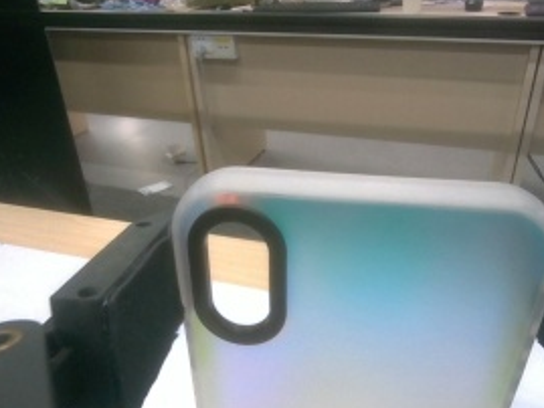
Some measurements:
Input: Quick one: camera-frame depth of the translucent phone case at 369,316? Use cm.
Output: Approx. 7.5 centimetres
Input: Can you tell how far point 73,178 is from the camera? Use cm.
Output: Approx. 146.6 centimetres
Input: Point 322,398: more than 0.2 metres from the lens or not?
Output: Nope
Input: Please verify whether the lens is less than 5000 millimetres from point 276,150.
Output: Yep
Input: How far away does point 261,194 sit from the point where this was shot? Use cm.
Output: Approx. 6.9 centimetres
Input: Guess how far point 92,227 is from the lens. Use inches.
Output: Approx. 21.8 inches
